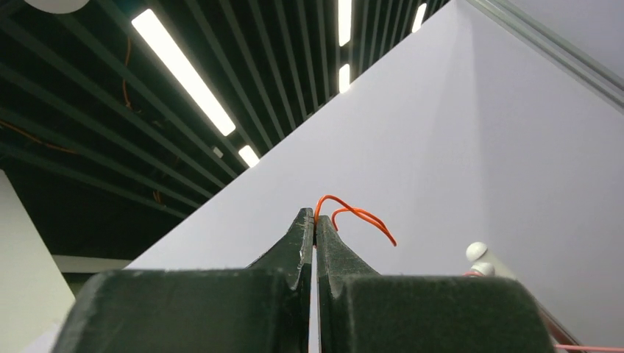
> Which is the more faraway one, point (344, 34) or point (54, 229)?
point (344, 34)
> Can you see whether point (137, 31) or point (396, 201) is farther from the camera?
point (137, 31)
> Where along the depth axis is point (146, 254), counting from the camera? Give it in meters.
0.59 m
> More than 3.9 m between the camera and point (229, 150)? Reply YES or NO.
NO
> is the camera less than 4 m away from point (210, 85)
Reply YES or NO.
YES
